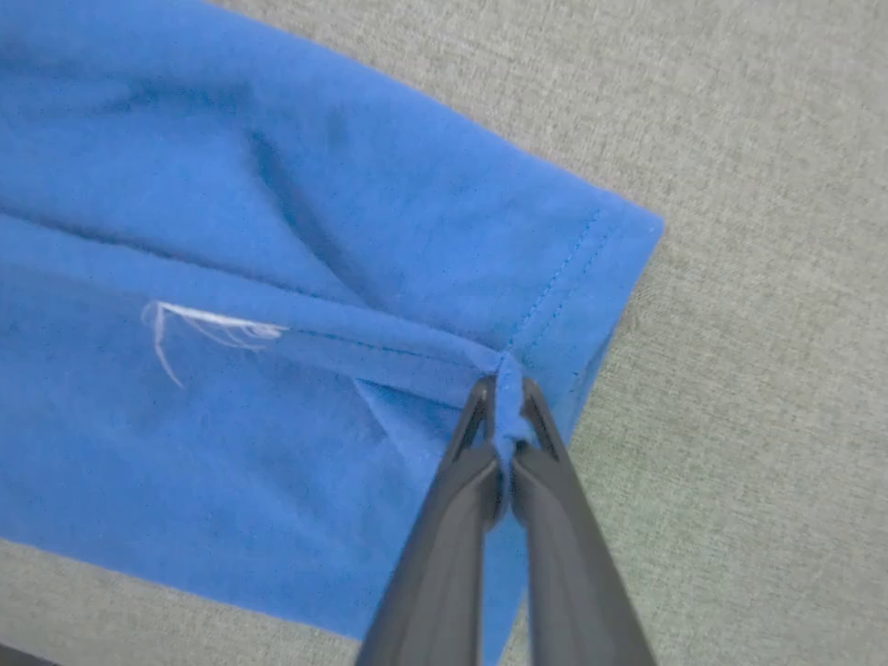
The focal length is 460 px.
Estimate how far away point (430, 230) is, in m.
0.115
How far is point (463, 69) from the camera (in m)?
0.120
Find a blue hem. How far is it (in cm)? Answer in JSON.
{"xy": [563, 278], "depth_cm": 11.7}
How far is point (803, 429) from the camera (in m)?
0.134
